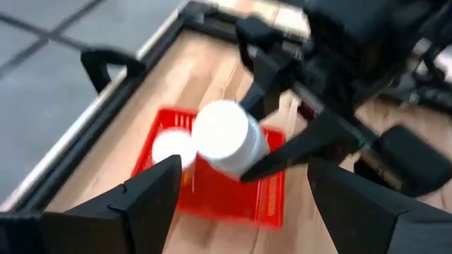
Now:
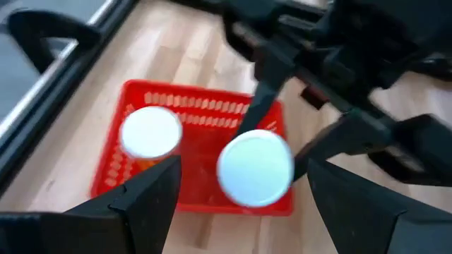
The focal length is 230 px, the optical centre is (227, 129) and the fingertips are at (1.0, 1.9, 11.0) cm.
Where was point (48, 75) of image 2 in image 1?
[102, 97]
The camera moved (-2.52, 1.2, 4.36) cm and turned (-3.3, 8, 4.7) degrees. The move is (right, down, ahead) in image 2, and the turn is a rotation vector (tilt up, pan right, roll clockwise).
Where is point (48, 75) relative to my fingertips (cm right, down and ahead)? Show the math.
Match in image 1: (102, 97)
Lens distortion: small
Without the rotation = (102, 97) rotated by (3.3, -8, -4.7) degrees = (52, 93)
Shift in y = 93 - 75 = 18 px
Pixels from centre = 93 - 129 = -36 px
Depth = (focal length * move down - pixels from centre * move ahead) / shift = (230 * 1.2 - (-36) * 4.36) / 18 = (276 - (-156.96)) / 18 = 432.96 / 18 = 24.1 cm
Right of the camera ~ -19.1 cm
Down from the camera ~ -5.7 cm
From the fingertips = (right, down, depth) - fingertips = (-19.1, -5.7, 24.1) - (1.0, 1.9, 11.0) = (-20.1, -7.6, 13.1) cm
Between the fingers? no
